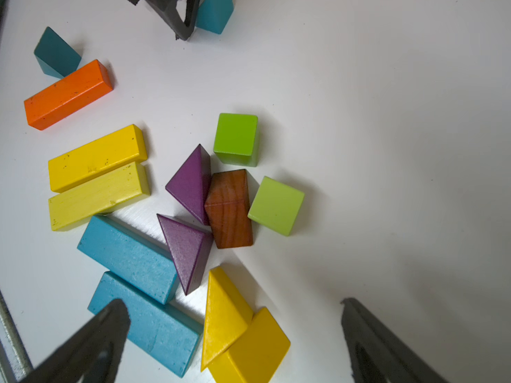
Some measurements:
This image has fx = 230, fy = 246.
how much do we translate the arm in the plane at right angles to the fingers to target the green cube at (277,203) About 3.3 centimeters right and 0.6 centimeters up.
How far across, left or right, is the teal block at (124,252) from the jaws? About 8.4 centimeters left, I think.
Which way is the yellow bar at (101,196) from the fingertips, left or right, and how far? 11.0 centimeters left, approximately.
How far does the arm still need to advance before the fingertips are even with the teal block at (124,252)? 8.1 centimeters along the approach axis.
if the hand moves 10 centimeters straight ahead, does it still fall short of the green cube at (277,203) no
